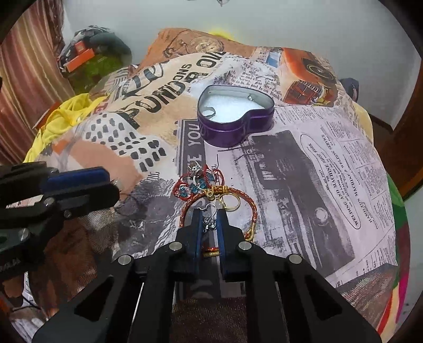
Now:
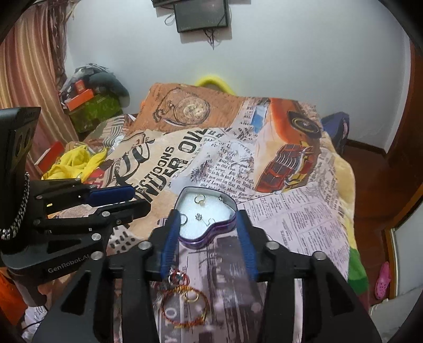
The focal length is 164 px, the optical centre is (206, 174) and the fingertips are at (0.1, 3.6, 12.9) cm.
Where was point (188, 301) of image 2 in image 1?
[226, 209]
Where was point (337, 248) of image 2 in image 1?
[377, 167]
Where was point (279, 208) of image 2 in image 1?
[313, 117]
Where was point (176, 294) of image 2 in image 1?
[206, 200]
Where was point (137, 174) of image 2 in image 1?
[150, 86]
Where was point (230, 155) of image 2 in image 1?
[254, 71]
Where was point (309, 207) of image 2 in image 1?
[342, 122]
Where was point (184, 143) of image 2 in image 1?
[202, 60]
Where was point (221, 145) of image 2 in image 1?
[244, 61]
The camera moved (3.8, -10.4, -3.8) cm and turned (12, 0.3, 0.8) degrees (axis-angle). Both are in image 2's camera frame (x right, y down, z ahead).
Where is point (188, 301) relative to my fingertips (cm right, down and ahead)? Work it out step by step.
Match in image 1: (226, 209)
Lens distortion: too large to triangulate
Depth by eye ≈ 15.8 cm
Right of the camera ≈ -2.2 cm
Down from the camera ≈ 15.9 cm
Offset = (right, down, depth) − fingertips = (-2.2, 15.9, 15.8) − (0.1, 3.6, 12.9) = (-2.3, 12.3, 2.9) cm
Between the fingers? no
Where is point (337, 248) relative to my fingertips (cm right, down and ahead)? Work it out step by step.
Match in image 1: (377, 167)
Lens distortion: too large to triangulate
Depth by eye ≈ 17.6 cm
Right of the camera ≈ 20.9 cm
Down from the camera ≈ 11.8 cm
Offset = (right, down, depth) − fingertips = (20.9, 11.8, 17.6) − (0.1, 3.6, 12.9) = (20.8, 8.2, 4.7) cm
Between the fingers? no
